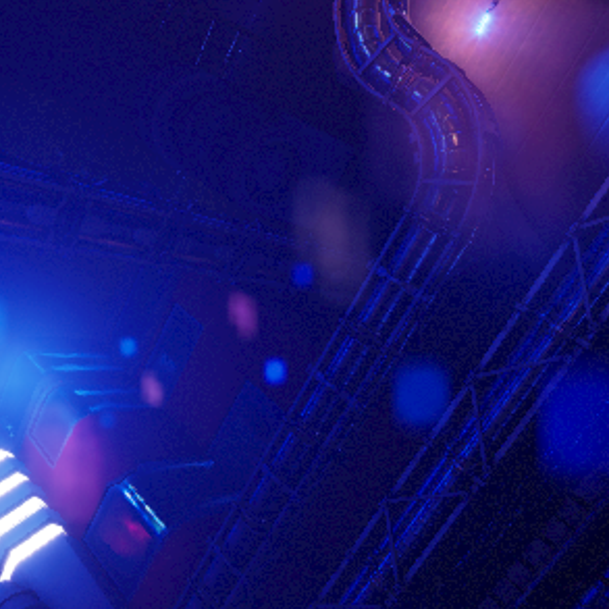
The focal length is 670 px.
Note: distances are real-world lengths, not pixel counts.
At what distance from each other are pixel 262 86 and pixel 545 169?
43.1 m

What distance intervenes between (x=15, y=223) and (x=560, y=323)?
1771 cm

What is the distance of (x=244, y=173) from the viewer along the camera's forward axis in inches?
1713

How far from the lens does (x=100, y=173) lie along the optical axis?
6800 centimetres

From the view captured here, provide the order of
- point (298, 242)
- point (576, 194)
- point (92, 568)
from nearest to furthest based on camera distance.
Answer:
point (576, 194) < point (298, 242) < point (92, 568)

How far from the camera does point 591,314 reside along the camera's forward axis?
1980 centimetres

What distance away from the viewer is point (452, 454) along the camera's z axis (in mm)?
22458

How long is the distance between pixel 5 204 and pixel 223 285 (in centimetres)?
2386

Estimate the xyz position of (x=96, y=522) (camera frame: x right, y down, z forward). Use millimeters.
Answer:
(-12957, 13613, 38753)

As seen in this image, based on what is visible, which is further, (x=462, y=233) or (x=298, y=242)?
(x=298, y=242)

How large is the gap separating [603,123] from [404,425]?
16.7m

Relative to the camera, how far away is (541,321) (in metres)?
21.6

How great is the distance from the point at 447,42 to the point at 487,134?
10497 mm

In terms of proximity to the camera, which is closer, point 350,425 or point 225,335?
point 350,425

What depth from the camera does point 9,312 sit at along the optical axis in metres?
68.2

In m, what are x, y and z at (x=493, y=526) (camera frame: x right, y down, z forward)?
(5.88, 7.26, 22.24)

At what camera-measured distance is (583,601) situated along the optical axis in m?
21.0

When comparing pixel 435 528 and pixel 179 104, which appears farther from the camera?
pixel 179 104

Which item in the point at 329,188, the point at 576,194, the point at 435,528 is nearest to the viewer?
the point at 435,528

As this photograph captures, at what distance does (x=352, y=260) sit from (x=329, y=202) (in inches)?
760

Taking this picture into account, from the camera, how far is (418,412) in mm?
38264

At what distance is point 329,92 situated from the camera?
64.4m

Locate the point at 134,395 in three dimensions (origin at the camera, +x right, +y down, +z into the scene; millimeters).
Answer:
(-12646, 6799, 46959)
